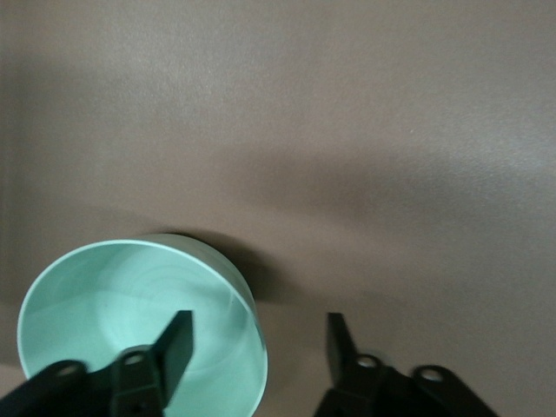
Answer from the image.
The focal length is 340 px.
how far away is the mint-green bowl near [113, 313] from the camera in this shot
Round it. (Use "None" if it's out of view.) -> approx. 20 centimeters
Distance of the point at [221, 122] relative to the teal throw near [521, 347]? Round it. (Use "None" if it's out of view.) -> None
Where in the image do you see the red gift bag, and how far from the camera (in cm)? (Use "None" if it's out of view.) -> None
